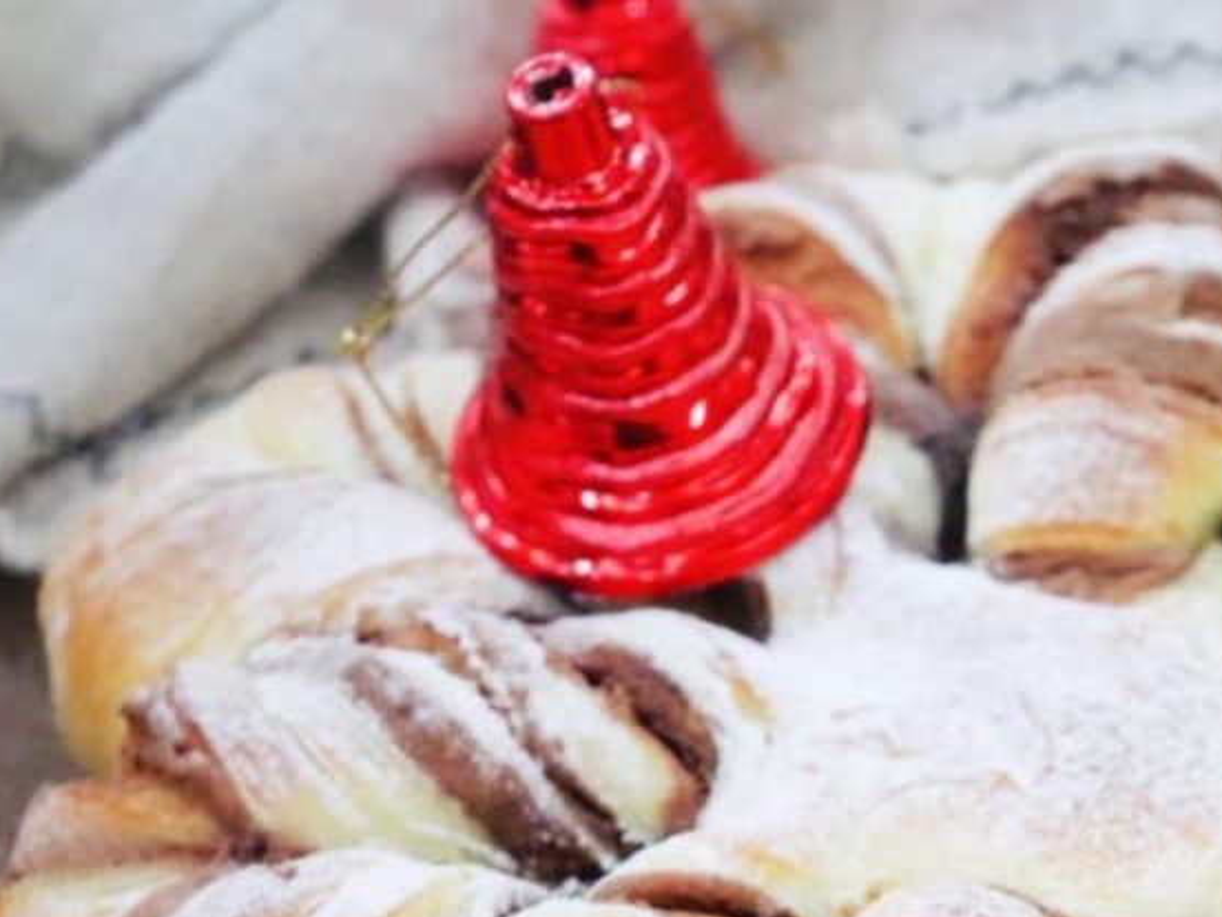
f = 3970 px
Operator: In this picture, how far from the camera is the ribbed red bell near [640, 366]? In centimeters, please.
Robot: 48.3 centimeters
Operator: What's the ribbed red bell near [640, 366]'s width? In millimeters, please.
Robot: 48 millimeters
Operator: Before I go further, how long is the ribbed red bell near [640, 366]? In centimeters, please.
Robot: 6.8 centimeters
